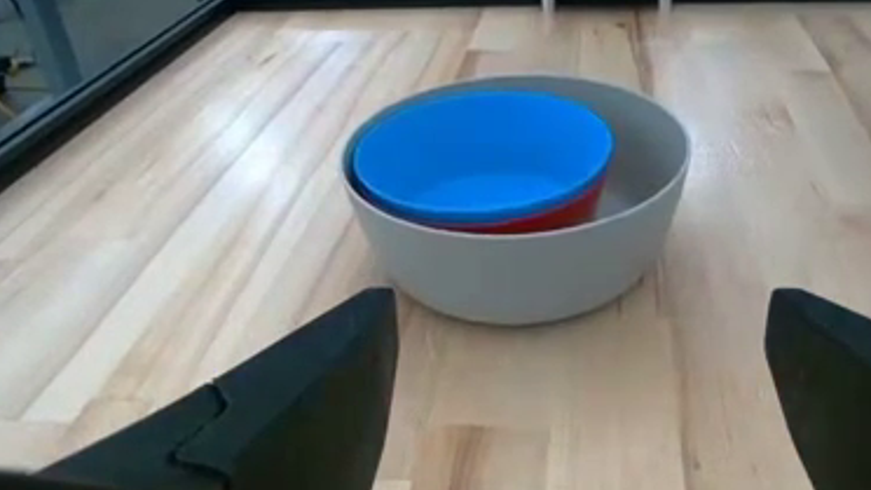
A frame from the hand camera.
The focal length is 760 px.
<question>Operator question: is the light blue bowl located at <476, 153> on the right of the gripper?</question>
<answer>No</answer>
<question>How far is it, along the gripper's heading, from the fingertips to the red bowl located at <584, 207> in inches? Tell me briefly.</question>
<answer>Roughly 8.5 inches ahead of the tips.</answer>
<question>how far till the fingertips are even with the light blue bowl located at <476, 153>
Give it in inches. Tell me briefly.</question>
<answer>11.5 inches ahead.</answer>
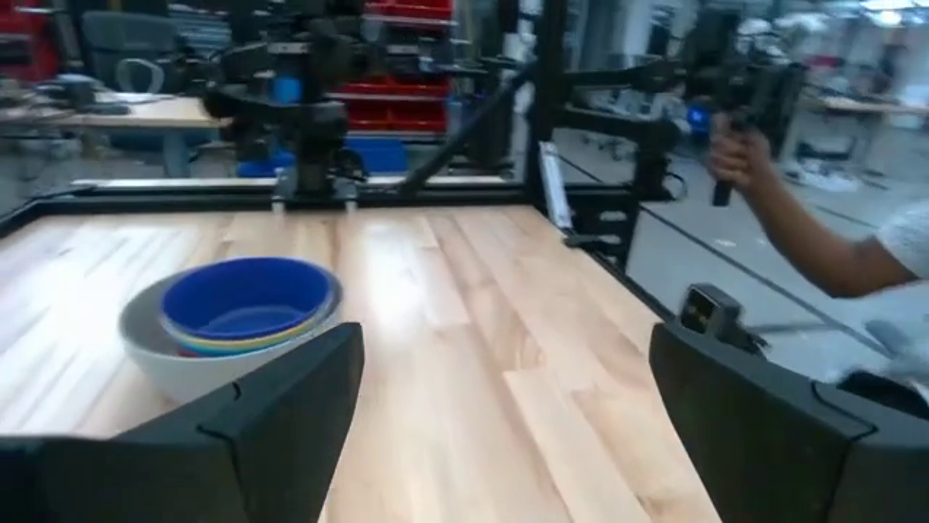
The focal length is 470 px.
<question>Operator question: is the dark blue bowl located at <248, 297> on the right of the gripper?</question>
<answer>No</answer>
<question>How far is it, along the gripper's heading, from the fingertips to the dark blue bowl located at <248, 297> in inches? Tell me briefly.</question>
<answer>Roughly 11.1 inches ahead of the tips.</answer>
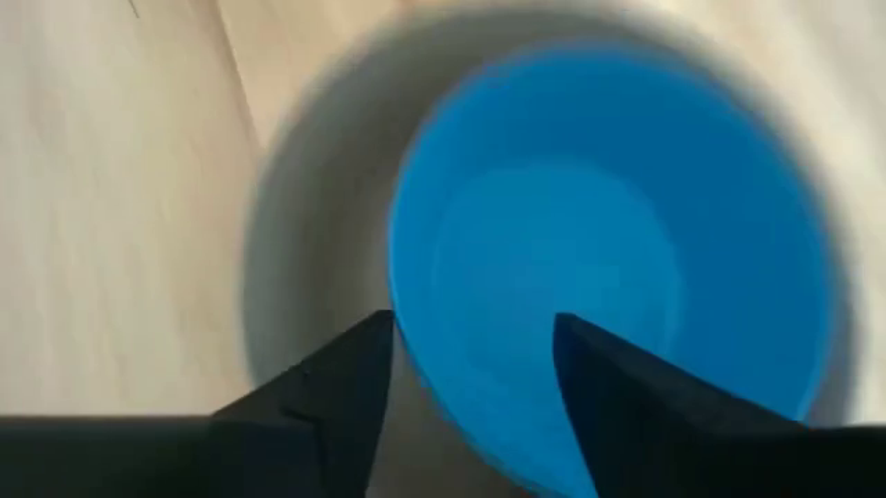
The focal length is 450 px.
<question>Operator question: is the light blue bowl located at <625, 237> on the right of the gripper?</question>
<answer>Yes</answer>
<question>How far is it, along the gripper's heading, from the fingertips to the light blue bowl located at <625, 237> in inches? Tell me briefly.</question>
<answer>Roughly 1.4 inches ahead of the tips.</answer>
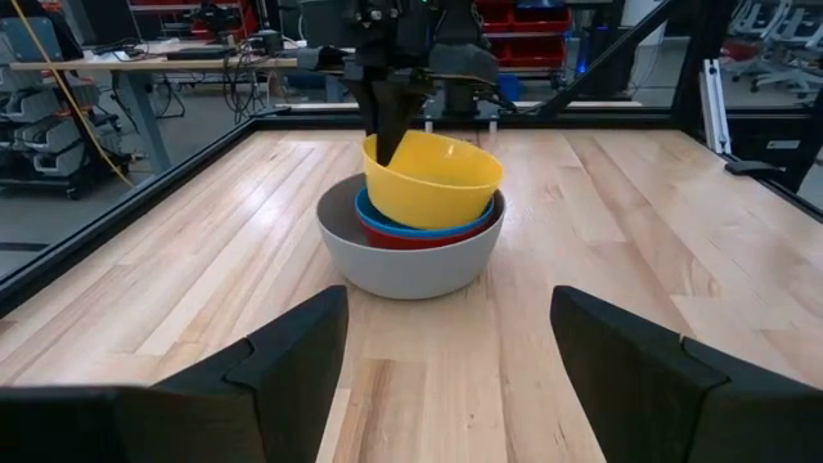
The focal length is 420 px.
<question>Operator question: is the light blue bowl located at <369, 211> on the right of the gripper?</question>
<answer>No</answer>
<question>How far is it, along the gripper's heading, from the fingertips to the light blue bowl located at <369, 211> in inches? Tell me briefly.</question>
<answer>Roughly 9.4 inches ahead of the tips.</answer>
